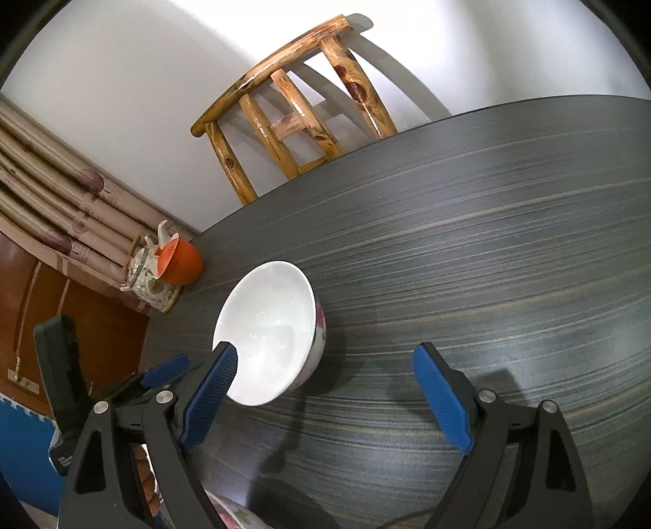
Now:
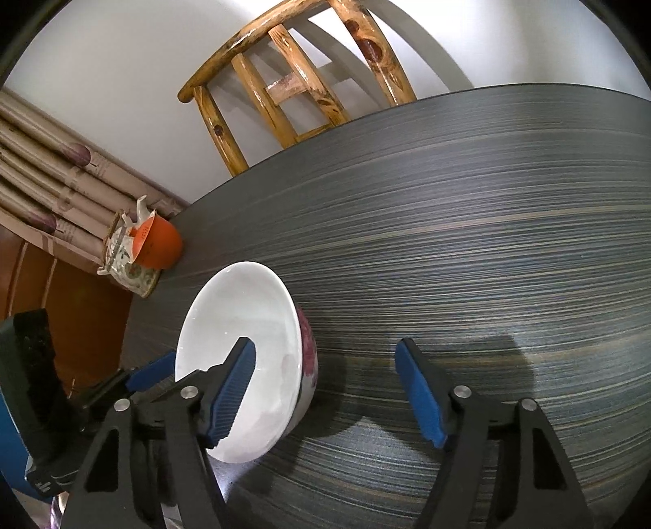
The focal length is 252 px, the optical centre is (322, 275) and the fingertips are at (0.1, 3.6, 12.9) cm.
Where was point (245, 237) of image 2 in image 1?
[260, 251]
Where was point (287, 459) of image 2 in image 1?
[300, 440]
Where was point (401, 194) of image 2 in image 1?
[396, 206]
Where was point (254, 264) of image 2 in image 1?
[282, 263]
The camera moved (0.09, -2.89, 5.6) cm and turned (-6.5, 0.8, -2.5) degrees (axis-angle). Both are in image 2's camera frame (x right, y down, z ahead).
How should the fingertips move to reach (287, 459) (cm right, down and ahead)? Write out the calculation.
Match in image 1: (300, 440)
Lens distortion: too large to triangulate
Depth by eye ≈ 13.1 cm
Right of the camera ≈ -2.3 cm
Down from the camera ≈ 12.0 cm
Offset = (right, down, depth) − fingertips = (-2.3, 12.0, 13.1) − (0.1, 3.6, 12.9) = (-2.4, 8.4, 0.2) cm
Would closing now pinch that exact spot? no
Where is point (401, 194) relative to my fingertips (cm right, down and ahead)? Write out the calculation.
Match in image 1: (396, 206)
Lens distortion: too large to triangulate
Depth by eye ≈ 15.8 cm
Right of the camera ≈ 5.4 cm
Down from the camera ≈ -5.5 cm
Offset = (right, down, depth) − fingertips = (5.4, -5.5, 15.8) − (0.1, 3.6, 12.9) = (5.3, -9.1, 2.9) cm
Would closing now pinch that exact spot? no
